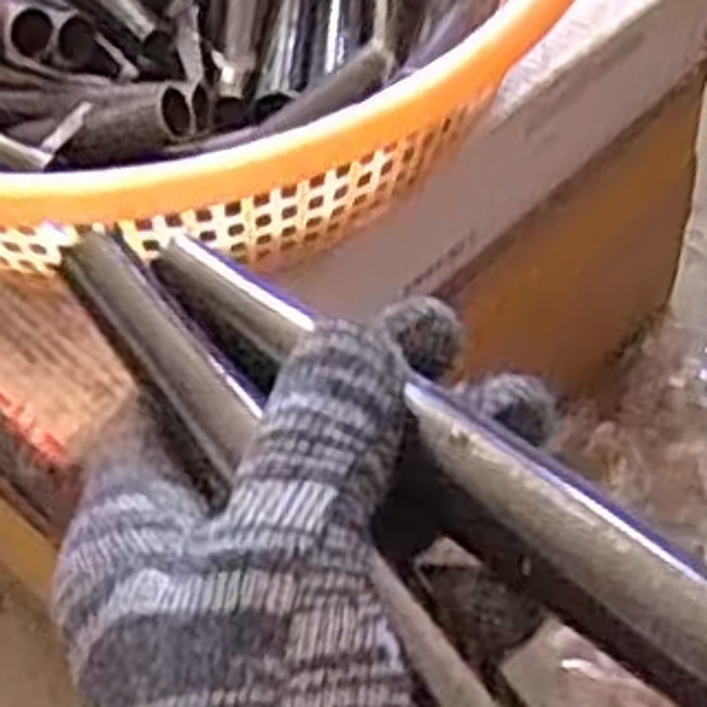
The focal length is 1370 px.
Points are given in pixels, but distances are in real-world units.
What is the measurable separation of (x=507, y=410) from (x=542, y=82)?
1.424 feet

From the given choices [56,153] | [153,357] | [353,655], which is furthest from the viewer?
[56,153]

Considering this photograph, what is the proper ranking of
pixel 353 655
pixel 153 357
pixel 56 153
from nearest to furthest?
pixel 353 655 → pixel 153 357 → pixel 56 153

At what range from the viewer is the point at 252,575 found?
0.721 feet

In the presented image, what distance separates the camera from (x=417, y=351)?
0.286 m

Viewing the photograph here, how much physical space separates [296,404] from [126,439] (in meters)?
0.046

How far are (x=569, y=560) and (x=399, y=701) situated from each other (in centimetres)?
4.1

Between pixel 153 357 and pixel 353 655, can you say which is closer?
pixel 353 655

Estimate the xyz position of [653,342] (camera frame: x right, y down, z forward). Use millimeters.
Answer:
(196, -7, 900)

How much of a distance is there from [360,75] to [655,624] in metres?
0.372

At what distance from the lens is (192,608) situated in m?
0.222

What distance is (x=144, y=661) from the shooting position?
0.222 m

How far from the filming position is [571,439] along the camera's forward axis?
2.827 feet

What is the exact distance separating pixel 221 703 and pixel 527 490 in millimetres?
69

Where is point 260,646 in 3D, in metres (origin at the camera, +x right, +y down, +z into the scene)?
(-0.014, 0.046, 0.213)

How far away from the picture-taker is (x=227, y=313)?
0.950 ft

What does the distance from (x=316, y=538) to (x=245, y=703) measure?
0.030m

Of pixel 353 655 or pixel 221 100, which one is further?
pixel 221 100

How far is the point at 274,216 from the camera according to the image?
20.80 inches

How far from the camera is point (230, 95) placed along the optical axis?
609 millimetres

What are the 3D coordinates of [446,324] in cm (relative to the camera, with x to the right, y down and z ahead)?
(1.9, -0.6, 28.7)

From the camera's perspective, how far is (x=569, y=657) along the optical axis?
0.724 metres
